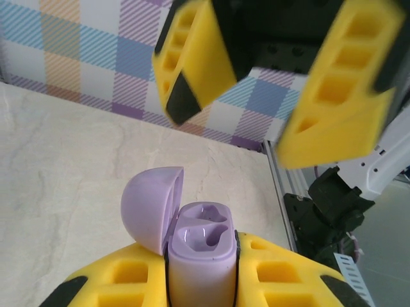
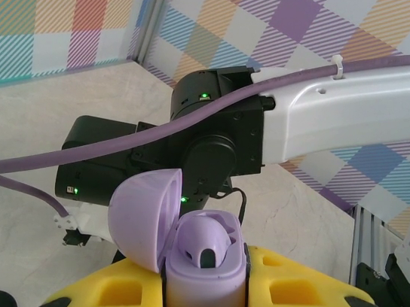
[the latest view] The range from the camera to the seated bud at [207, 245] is 2.6 in.
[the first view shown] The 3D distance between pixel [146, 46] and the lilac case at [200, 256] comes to 24.4 in.
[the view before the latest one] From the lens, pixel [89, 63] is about 24.8 in away.
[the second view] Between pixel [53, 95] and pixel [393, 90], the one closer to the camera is pixel [393, 90].
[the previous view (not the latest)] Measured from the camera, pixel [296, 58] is 5.9 in away.
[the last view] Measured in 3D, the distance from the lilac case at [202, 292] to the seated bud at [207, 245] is 0.4 in.
